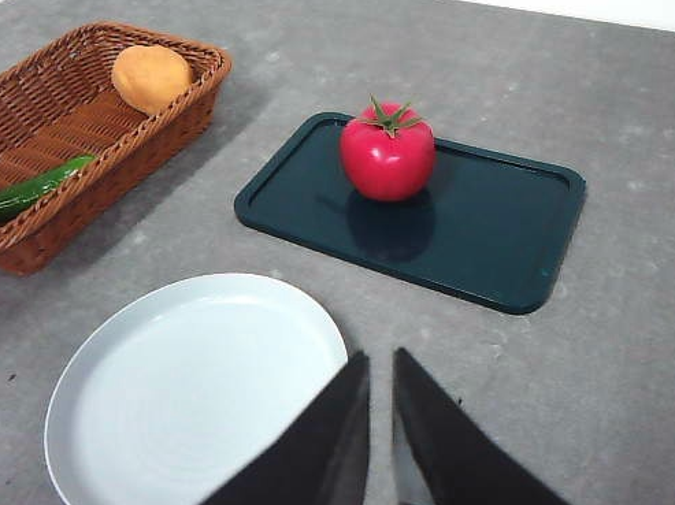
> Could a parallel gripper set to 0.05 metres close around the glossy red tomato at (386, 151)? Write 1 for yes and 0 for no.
0
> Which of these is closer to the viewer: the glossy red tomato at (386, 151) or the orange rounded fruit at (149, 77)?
The glossy red tomato.
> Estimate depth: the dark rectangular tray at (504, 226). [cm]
About 49.1 centimetres.
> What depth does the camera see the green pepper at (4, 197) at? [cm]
About 49.0 centimetres.
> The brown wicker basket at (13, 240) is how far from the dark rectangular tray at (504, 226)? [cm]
About 35.8 centimetres.
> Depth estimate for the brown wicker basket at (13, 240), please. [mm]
About 427 millimetres.
